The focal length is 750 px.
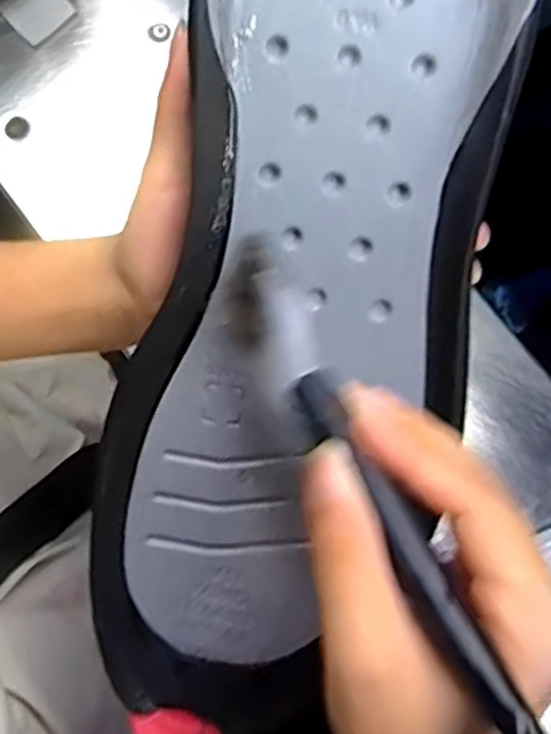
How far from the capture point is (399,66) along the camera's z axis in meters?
0.246

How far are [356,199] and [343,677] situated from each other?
150mm

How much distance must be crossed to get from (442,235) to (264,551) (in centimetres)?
13.9

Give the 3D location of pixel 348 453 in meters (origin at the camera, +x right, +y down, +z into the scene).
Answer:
(0.021, 0.024, 0.220)

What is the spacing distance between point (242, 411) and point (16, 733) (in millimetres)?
205

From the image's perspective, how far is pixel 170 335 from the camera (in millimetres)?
281

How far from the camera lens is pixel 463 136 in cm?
25.0

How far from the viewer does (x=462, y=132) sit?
0.250m

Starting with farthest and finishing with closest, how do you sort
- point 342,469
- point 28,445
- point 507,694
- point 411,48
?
point 28,445 > point 411,48 > point 342,469 > point 507,694

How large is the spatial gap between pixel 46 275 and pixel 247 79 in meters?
0.118

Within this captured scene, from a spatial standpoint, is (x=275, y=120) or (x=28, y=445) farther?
(x=28, y=445)

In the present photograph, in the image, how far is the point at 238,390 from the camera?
289 mm

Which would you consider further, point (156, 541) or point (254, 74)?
point (156, 541)

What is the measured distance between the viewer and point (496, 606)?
20.2 centimetres

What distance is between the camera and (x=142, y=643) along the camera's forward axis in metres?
0.307

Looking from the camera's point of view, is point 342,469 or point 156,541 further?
point 156,541

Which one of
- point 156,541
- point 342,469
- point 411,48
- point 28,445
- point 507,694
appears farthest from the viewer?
point 28,445

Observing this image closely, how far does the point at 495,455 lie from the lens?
565 millimetres

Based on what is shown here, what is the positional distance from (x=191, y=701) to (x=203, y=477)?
0.289 ft

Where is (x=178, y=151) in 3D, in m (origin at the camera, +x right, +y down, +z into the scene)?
(-0.034, -0.076, 0.257)

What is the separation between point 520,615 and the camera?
7.91 inches

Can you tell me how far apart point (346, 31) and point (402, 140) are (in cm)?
4.1

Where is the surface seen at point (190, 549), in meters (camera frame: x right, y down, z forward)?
(-0.034, 0.071, 0.303)
